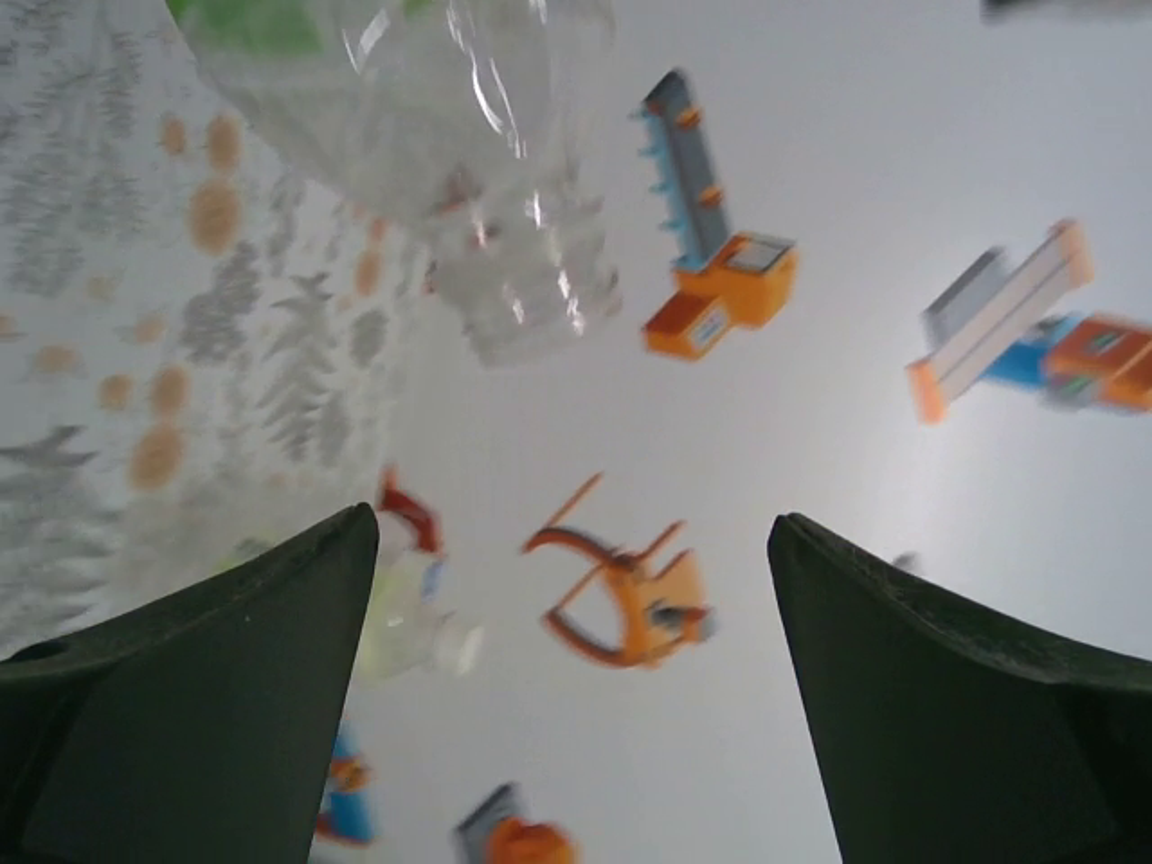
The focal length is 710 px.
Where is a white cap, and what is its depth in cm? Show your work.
Position in the image: (458, 639)
Edges: (449, 671), (464, 619)
Apparent size = √((464 − 449)² + (671 − 619)²) = 54 px
True size ≈ 2.8 cm
Depth = focal length × true size / apparent size = 710 × 2.8 / 54 = 36.8 cm
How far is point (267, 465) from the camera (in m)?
0.532
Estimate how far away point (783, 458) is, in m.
0.717
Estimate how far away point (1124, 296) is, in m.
0.656
